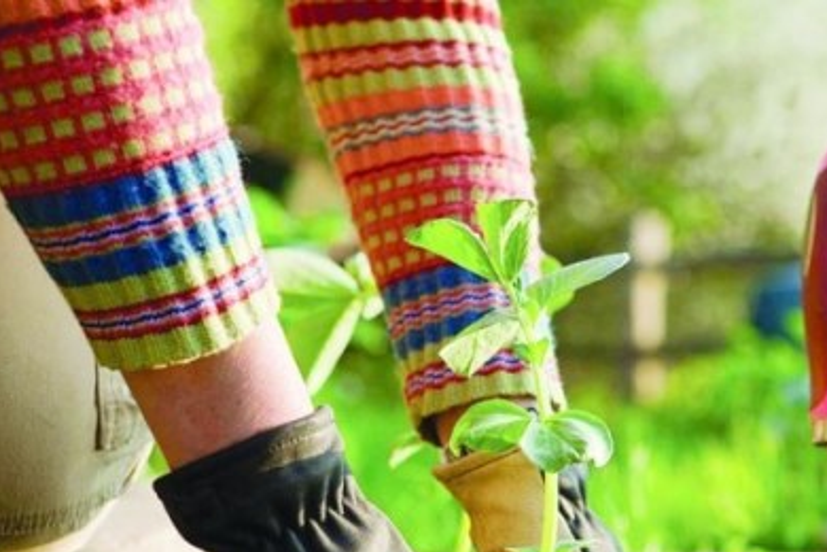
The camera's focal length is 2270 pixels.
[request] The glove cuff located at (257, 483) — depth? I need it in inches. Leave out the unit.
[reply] 37.1
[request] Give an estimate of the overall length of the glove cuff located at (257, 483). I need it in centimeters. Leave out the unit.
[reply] 7.8
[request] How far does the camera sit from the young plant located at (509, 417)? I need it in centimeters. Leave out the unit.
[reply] 99.3
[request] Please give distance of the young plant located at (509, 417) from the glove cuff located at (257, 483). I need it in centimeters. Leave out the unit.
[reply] 11.9
